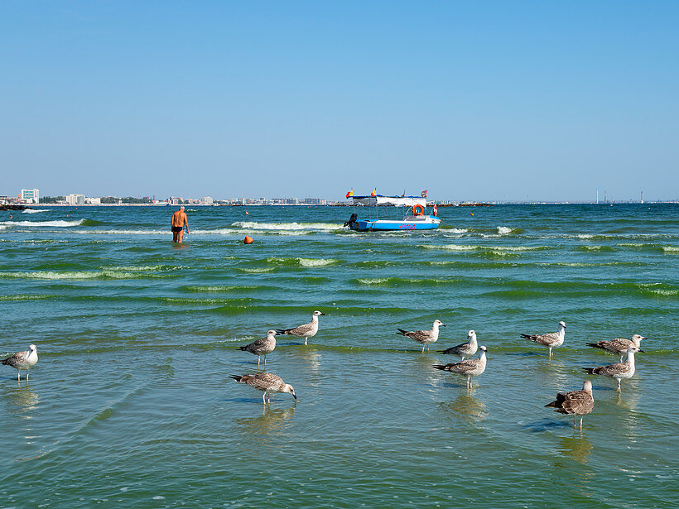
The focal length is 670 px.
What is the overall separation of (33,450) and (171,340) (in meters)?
6.56

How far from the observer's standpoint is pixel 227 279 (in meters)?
25.0

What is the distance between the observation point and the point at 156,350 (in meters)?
13.1

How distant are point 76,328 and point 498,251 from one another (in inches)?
970

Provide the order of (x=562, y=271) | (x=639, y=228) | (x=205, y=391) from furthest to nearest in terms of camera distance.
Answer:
1. (x=639, y=228)
2. (x=562, y=271)
3. (x=205, y=391)

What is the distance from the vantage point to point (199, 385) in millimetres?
10373

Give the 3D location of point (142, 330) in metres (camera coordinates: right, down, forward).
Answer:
(-4.41, 1.71, 15.23)

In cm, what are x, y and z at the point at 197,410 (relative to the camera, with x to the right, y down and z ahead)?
(-190, 209, 906)

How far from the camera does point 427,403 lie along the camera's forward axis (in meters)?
9.30

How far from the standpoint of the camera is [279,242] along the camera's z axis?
153ft

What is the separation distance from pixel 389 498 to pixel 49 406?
17.6ft

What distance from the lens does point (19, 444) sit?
7.80 metres

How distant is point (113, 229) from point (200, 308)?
5127 cm

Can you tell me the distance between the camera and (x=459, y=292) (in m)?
21.0

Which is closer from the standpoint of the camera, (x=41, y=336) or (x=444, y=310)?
(x=41, y=336)

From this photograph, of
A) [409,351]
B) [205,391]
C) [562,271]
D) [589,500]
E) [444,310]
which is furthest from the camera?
[562,271]

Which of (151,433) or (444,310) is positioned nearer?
(151,433)

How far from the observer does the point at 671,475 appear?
665 centimetres

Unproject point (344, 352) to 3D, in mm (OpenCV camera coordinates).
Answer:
(95, 1894, 12916)

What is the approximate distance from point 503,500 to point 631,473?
1.56m

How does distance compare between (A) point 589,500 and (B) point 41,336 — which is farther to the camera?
(B) point 41,336

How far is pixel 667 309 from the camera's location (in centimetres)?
1706

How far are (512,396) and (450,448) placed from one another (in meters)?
2.48
